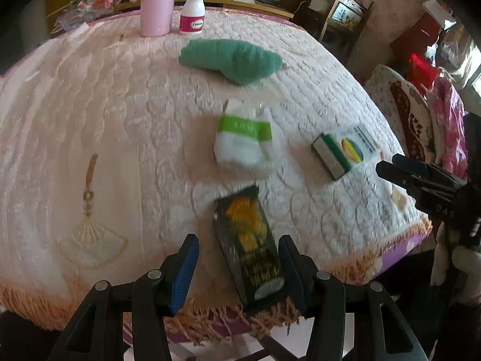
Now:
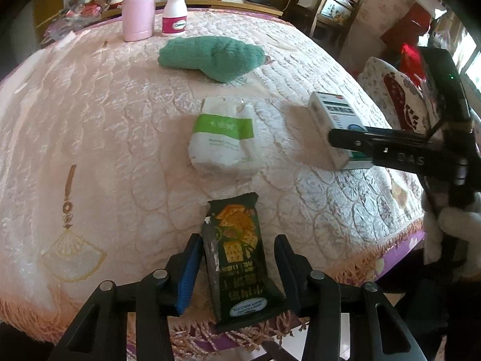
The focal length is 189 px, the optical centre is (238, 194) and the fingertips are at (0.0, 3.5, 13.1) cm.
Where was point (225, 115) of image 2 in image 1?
[245, 118]
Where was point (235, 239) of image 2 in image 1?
[248, 230]
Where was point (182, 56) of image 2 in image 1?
[203, 57]
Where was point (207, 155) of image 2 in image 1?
[231, 154]
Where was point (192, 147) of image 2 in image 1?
[217, 145]
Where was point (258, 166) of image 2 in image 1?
[275, 166]
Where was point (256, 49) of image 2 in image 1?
[274, 56]
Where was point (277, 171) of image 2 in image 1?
[290, 171]
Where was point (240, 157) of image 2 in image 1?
[260, 157]
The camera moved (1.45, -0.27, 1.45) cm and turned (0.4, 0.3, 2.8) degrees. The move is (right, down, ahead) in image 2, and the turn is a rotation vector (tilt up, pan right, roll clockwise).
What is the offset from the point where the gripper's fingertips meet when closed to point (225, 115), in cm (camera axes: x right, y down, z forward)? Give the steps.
In image 1: (245, 118)
Lens distortion: too large to triangulate
Depth by eye ≈ 15.4 cm
Right of the camera ≈ -1.2 cm
Down from the camera ≈ -6.8 cm
From the fingertips = (right, down, depth) − fingertips = (-1.2, -6.8, 15.4) − (0.0, 3.5, 13.1) = (-1.2, -10.3, 2.3) cm
Between the fingers? no
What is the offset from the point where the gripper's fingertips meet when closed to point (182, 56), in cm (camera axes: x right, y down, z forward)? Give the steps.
In image 1: (203, 57)
Lens distortion: too large to triangulate
Depth by eye ≈ 17.3 cm
Right of the camera ≈ -6.6 cm
Down from the camera ≈ -16.4 cm
From the fingertips = (right, down, depth) − fingertips = (-6.6, -16.4, 17.3) − (0.0, 3.5, 13.1) = (-6.6, -19.9, 4.2) cm
Between the fingers? no
